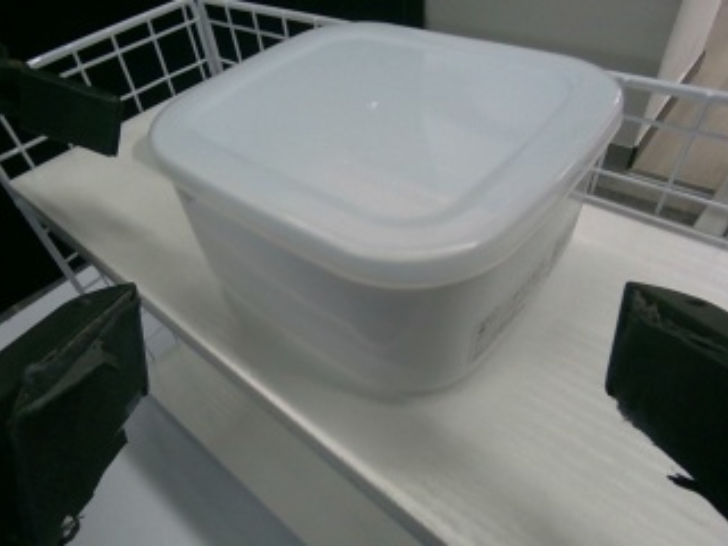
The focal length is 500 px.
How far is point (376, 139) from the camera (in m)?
0.144
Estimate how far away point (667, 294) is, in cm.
8.1
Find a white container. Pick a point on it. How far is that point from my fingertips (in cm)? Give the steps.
Where the fingertips would meet: pixel (372, 301), depth ~ 11.2 cm
White container: pixel (417, 221), depth ~ 11.2 cm
Forward = object depth - fingertip depth = 11.2 - 11.2 = 0.0 cm
Right of the fingertips ~ 1.0 cm
Down from the fingertips ~ -1.8 cm
Straight-line distance = sqrt(forward**2 + right**2 + down**2) = sqrt(0.0**2 + 1.0**2 + (-1.8)**2) = 2.1 cm
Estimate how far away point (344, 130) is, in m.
0.149
